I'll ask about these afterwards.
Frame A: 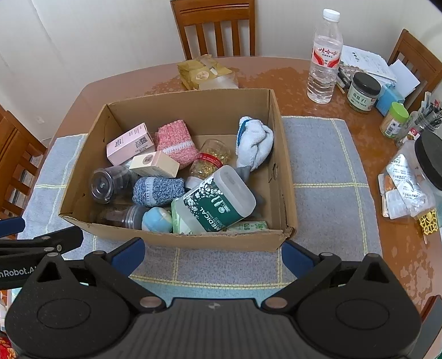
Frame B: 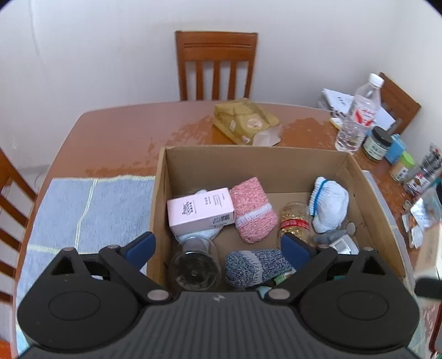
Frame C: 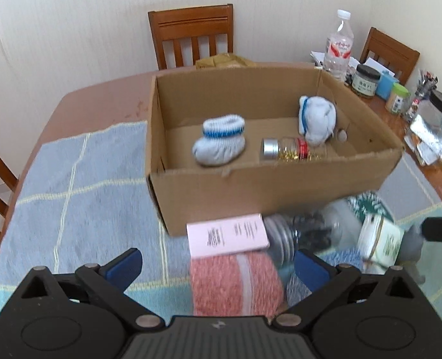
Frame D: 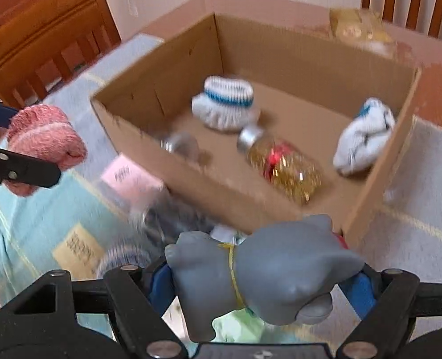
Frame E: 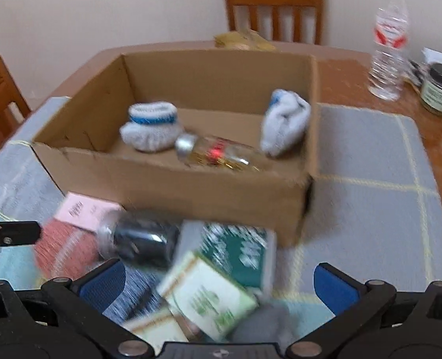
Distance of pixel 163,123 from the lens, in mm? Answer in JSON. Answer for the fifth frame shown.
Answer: {"answer_mm": 372}
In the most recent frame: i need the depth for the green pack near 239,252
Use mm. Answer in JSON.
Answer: {"answer_mm": 242}
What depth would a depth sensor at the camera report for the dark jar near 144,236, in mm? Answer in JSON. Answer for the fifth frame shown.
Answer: {"answer_mm": 262}
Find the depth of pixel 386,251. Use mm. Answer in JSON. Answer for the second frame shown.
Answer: {"answer_mm": 200}
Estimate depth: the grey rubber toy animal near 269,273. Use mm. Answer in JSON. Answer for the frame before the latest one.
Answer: {"answer_mm": 104}
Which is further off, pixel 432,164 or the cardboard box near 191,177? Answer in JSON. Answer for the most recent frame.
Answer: {"answer": "pixel 432,164"}
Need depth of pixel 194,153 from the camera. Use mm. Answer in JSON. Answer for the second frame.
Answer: {"answer_mm": 267}
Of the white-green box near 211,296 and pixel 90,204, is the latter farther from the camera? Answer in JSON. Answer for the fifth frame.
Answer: {"answer": true}
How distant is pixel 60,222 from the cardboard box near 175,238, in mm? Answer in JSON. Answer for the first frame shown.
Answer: {"answer_mm": 301}
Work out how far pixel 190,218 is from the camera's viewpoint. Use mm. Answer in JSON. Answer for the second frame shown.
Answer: {"answer_mm": 241}
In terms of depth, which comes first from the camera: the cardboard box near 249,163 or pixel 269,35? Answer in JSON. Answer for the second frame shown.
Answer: {"answer": "cardboard box near 249,163"}
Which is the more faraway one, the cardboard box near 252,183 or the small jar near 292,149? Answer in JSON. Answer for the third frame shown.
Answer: {"answer": "small jar"}
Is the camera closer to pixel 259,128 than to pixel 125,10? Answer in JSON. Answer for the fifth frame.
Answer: {"answer": true}
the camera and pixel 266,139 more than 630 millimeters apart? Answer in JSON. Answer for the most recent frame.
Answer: {"answer": false}
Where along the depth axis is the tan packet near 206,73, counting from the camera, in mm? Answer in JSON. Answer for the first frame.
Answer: {"answer_mm": 421}
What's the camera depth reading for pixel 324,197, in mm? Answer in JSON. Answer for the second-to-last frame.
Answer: {"answer_mm": 339}
